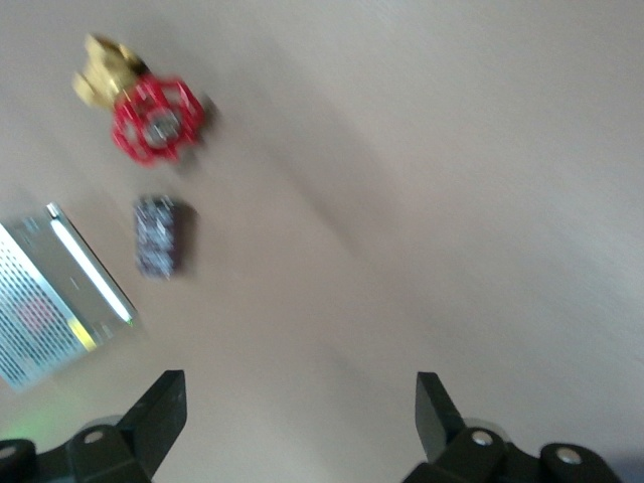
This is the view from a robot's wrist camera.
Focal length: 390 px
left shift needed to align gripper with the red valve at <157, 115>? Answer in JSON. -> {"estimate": true}
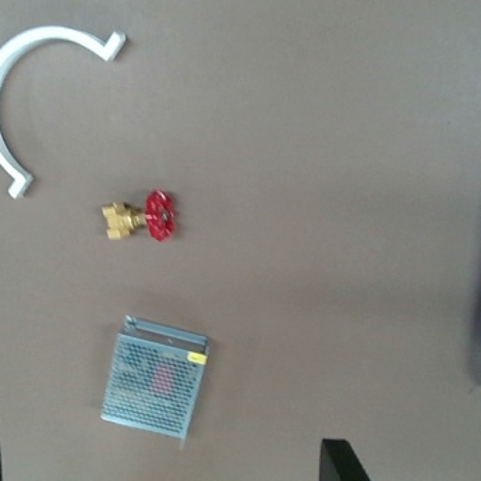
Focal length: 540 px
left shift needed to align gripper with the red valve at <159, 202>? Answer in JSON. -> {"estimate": true}
